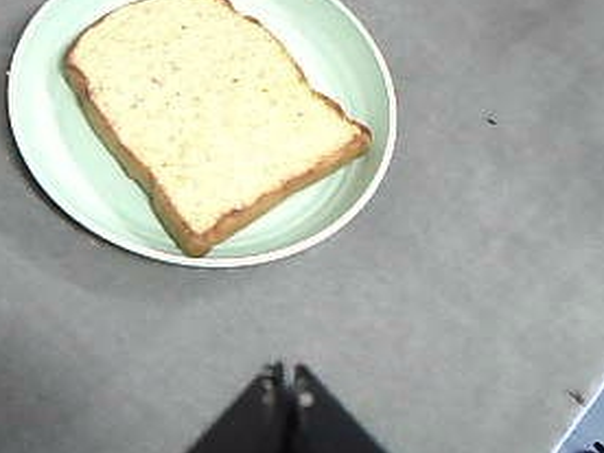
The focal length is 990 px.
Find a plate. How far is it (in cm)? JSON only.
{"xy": [66, 158], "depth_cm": 50.7}
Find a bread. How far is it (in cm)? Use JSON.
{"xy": [193, 93], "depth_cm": 52.5}
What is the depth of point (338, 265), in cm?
50.6
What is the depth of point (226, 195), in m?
0.50
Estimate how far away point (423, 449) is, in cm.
46.5
